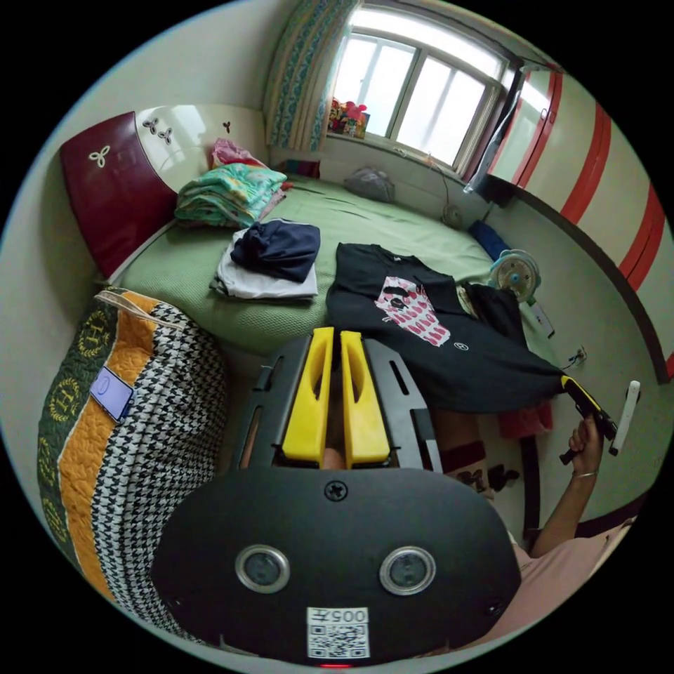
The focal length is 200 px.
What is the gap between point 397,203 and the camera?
1611 millimetres

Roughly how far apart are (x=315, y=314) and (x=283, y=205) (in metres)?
0.915

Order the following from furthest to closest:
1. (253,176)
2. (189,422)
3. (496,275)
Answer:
(496,275) > (253,176) > (189,422)

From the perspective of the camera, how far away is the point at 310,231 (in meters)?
0.749

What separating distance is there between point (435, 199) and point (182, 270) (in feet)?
7.261

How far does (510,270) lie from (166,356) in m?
1.658

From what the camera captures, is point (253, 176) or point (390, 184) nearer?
point (253, 176)

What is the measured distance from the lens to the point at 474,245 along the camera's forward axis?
1502 millimetres

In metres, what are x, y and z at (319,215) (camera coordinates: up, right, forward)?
(0.728, -0.126, 1.005)

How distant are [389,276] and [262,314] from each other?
51.8 cm

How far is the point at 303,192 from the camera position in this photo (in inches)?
48.49

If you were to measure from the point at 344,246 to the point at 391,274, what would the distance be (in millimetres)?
238

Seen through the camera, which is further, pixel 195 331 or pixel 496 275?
pixel 496 275

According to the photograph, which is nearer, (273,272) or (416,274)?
(273,272)

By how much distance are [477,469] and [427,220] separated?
6.184 ft

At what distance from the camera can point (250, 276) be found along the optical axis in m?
0.568

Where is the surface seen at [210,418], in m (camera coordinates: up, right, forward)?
(-0.279, -0.475, 0.592)

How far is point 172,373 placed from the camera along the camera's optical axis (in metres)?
0.433

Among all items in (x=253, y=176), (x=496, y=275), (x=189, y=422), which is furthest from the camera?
(x=496, y=275)

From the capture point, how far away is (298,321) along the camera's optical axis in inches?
22.48

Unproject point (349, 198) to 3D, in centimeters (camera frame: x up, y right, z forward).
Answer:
(114.6, 6.1, 133.6)

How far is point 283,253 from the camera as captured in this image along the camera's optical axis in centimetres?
62.2

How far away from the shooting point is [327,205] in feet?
3.751
